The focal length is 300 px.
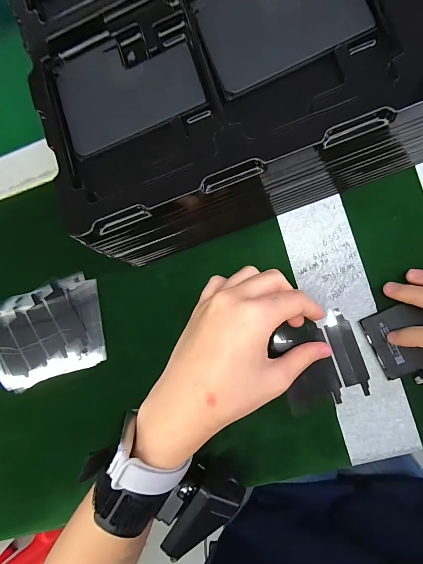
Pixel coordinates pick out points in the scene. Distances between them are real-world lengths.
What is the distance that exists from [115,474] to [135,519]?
40mm

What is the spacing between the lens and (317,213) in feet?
0.773

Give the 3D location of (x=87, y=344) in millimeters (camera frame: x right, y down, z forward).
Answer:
(-108, 57, 269)

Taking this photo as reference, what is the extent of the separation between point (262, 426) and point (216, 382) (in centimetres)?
8.8

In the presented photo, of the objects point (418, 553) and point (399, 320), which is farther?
point (418, 553)

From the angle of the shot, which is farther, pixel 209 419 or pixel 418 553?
pixel 418 553

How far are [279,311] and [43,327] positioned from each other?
0.720 feet

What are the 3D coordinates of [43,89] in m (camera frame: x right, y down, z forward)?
(-0.112, -0.129, 0.218)

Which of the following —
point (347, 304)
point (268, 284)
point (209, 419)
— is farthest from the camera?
point (347, 304)

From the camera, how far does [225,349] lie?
0.579 ft

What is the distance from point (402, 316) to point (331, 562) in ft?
0.852

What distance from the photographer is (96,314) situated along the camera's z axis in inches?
10.77

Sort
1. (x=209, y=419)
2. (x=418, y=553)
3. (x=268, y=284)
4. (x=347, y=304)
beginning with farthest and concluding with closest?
(x=418, y=553) > (x=347, y=304) > (x=268, y=284) > (x=209, y=419)

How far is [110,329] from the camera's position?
27.0cm

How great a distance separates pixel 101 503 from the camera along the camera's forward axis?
183 mm

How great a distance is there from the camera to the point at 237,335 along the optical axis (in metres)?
0.175

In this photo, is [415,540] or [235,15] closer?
[235,15]

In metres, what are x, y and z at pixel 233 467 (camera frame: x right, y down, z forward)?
(0.018, 0.150, 0.230)

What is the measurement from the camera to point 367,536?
290 millimetres

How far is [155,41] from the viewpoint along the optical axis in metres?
0.203

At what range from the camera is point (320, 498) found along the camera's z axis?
33.9cm

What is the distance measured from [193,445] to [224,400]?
34 mm

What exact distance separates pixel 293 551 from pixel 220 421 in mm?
227
